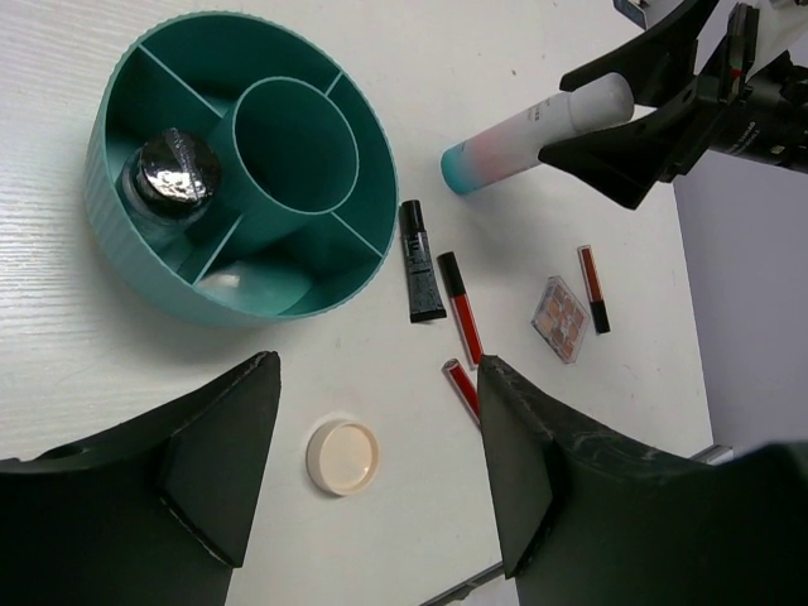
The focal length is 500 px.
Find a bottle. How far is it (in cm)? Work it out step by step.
Pixel: (503, 150)
Edge pixels: (444, 179), (631, 89)
Apparent size = sqrt((631 - 444)^2 + (179 - 89)^2) = 208 px
Real size ≈ 16.4 cm
Depth = focal length * real size / apparent size = 500 * 16.4 / 208 = 39.4 cm
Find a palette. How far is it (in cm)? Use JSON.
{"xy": [559, 321], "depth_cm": 52.5}
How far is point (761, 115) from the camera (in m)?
0.300
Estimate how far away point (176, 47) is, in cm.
23.1
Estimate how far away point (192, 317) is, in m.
0.249
